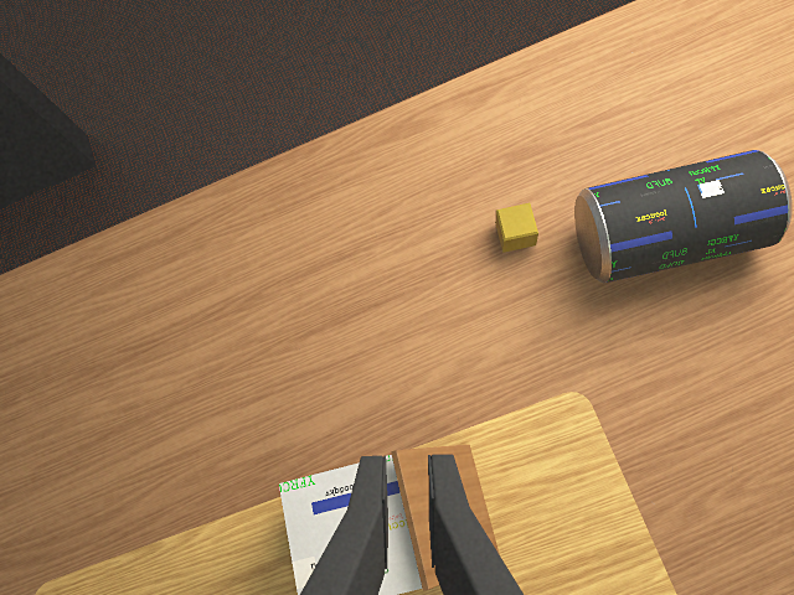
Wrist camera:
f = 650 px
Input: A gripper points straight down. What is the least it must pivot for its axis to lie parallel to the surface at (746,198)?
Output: 72°
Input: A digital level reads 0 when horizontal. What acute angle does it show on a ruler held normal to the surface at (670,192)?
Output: 81°
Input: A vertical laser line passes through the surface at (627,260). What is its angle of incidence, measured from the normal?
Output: 60°
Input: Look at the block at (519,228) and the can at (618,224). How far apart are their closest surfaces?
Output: 2.9 centimeters
